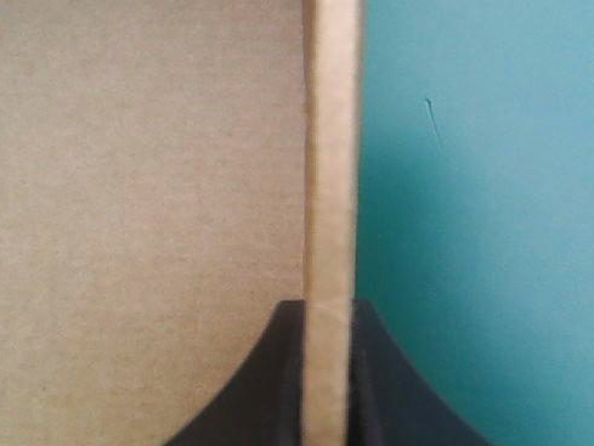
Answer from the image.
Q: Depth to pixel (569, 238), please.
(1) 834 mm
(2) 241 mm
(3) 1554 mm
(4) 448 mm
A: 2
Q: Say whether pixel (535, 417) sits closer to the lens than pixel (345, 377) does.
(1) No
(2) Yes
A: 1
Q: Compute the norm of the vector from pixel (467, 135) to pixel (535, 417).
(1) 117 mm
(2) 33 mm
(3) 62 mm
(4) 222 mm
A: 1
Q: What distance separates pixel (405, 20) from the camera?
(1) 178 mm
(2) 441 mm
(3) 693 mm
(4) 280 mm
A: 4
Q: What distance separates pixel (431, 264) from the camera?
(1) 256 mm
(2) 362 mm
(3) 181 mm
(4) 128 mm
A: 1
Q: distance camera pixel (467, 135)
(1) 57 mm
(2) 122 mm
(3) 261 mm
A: 3
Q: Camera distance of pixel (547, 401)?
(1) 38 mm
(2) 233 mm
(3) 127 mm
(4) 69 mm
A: 2
